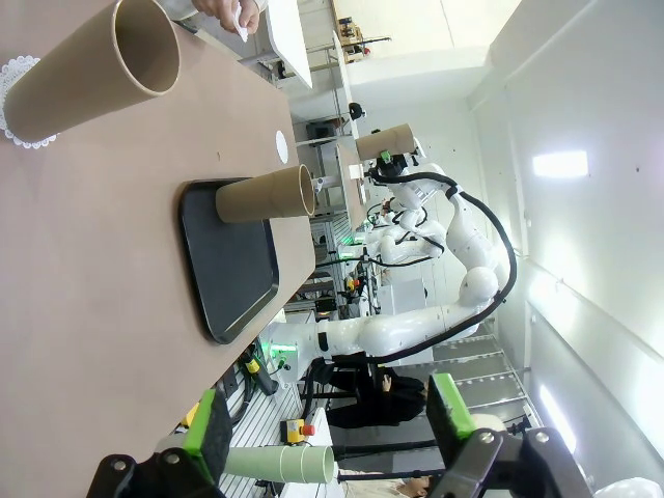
[request] depth of the surface at (x=231, y=322)
[reply] 63 cm
[request] If I'm looking through this camera, how far away is the surface at (x=624, y=148)?
[reply] 191 cm
[request] Estimate the distance between the camera and the surface at (x=559, y=132).
[reply] 276 cm
[request] What's the z-distance of the surface at (x=195, y=307) from the camera?
[reply] 52 cm
[request] What depth would a depth sensor at the camera report for the surface at (x=555, y=344)?
[reply] 334 cm
[request] Report the depth value at the surface at (x=535, y=66).
[reply] 289 cm
[request] Compute the depth of the surface at (x=614, y=190) in camera coordinates.
[reply] 212 cm
